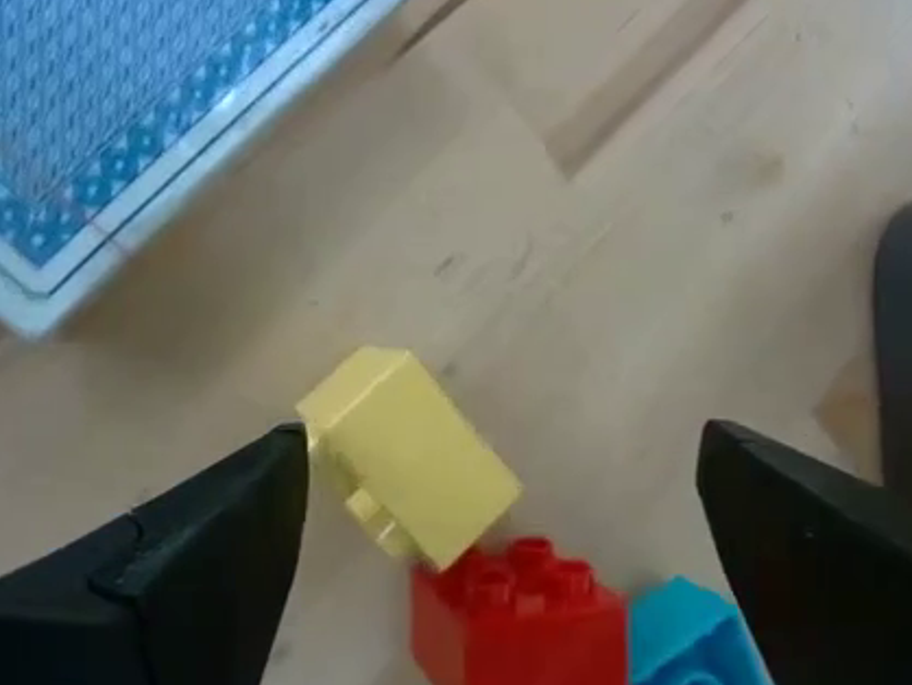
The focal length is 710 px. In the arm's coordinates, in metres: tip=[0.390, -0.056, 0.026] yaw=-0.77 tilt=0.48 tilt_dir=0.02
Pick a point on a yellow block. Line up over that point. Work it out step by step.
Yellow block: pixel (428, 485)
Where the gripper would land: (490, 442)
Offset right in the image ~ -0.011 m
Offset up in the image ~ -0.006 m
Image right, in the arm's axes = (cos(yaw), sin(yaw)) = (cos(-0.77), sin(-0.77)) = (0.718, -0.696)
Image up, in the arm's axes = (-sin(yaw), cos(yaw)) = (0.696, 0.718)
Move = offset right * image right + offset up * image up = -0.011 * (0.718, -0.696) + (-0.006) * (0.696, 0.718) = (-0.012, 0.003) m
Target = tip + move = (0.390, -0.056) + (-0.012, 0.003) = (0.378, -0.053) m
Distance to move = sqrt((-0.012)**2 + 0.003**2) = 0.012 m
Lined up already (within 0.02 m)? 0.012 < 0.02, so yes
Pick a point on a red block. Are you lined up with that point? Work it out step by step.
Red block: pixel (520, 646)
Where the gripper would land: (490, 442)
Offset right in the image ~ 0.007 m
Offset up in the image ~ -0.035 m
Image right, in the arm's axes = (cos(yaw), sin(yaw)) = (cos(-0.77), sin(-0.77)) = (0.718, -0.696)
Image up, in the arm's axes = (-sin(yaw), cos(yaw)) = (0.696, 0.718)
Move = offset right * image right + offset up * image up = 0.007 * (0.718, -0.696) + (-0.035) * (0.696, 0.718) = (-0.019, -0.030) m
Target = tip + move = (0.390, -0.056) + (-0.019, -0.030) = (0.371, -0.086) m
Distance to move = sqrt((-0.019)**2 + (-0.030)**2) = 0.036 m
Lined up (within 0.02 m)? 0.036 >= 0.02, so no
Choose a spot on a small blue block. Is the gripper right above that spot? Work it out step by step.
Small blue block: pixel (694, 659)
Where the gripper would land: (490, 442)
Offset right in the image ~ 0.053 m
Offset up in the image ~ -0.052 m
Image right, in the arm's axes = (cos(yaw), sin(yaw)) = (cos(-0.77), sin(-0.77)) = (0.718, -0.696)
Image up, in the arm's axes = (-sin(yaw), cos(yaw)) = (0.696, 0.718)
Move = offset right * image right + offset up * image up = 0.053 * (0.718, -0.696) + (-0.052) * (0.696, 0.718) = (0.002, -0.074) m
Target = tip + move = (0.390, -0.056) + (0.002, -0.074) = (0.392, -0.130) m
Distance to move = sqrt(0.002**2 + (-0.074)**2) = 0.074 m
Lined up (within 0.02 m)? 0.074 >= 0.02, so no
